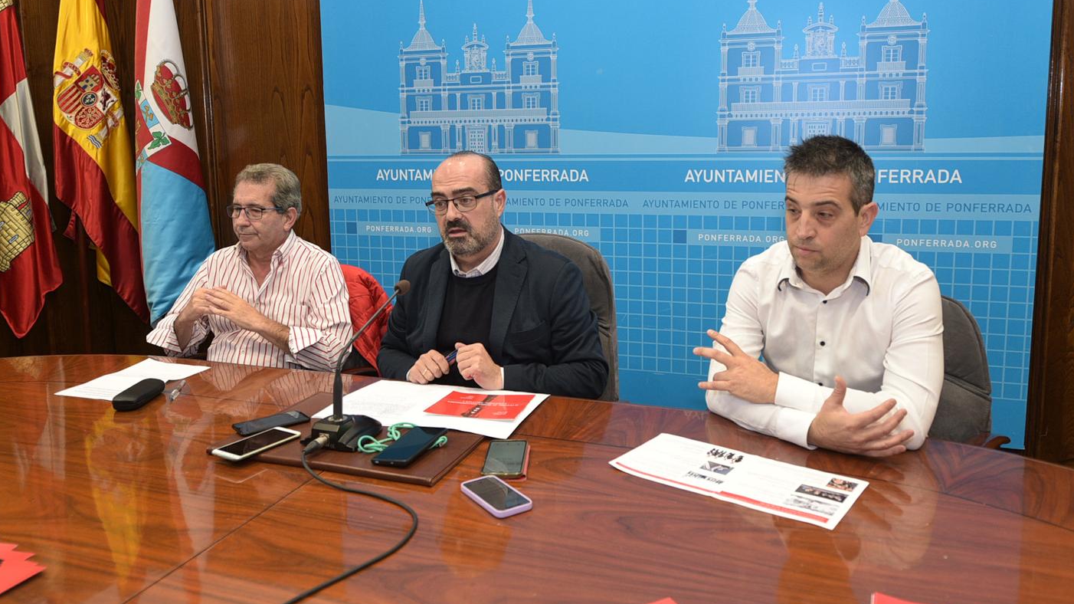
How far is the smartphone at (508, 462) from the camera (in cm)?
133.0
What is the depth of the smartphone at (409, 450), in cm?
133.3
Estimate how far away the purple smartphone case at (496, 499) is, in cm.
116.0
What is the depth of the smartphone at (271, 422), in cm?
149.5
